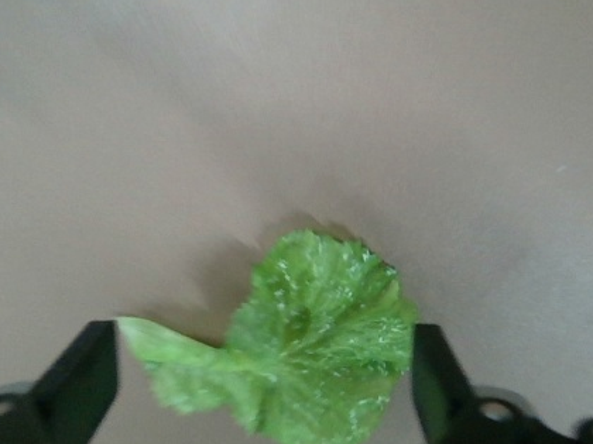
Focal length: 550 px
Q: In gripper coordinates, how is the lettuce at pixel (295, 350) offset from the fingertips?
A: 0.9 centimetres to the right, 6.0 centimetres down, 13.3 centimetres forward.
